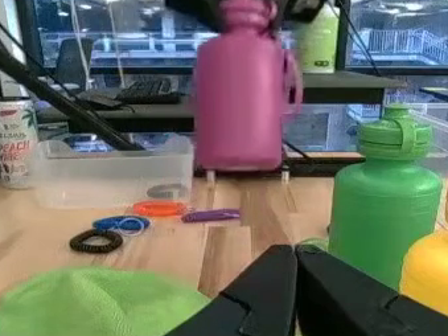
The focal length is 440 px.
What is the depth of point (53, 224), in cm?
51.5
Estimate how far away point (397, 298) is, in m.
0.07
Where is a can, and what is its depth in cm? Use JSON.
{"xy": [11, 117], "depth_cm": 61.9}
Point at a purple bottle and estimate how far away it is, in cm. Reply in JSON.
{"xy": [246, 70], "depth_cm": 35.8}
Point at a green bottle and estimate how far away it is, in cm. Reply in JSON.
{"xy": [387, 191], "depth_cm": 28.7}
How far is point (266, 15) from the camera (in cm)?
36.8
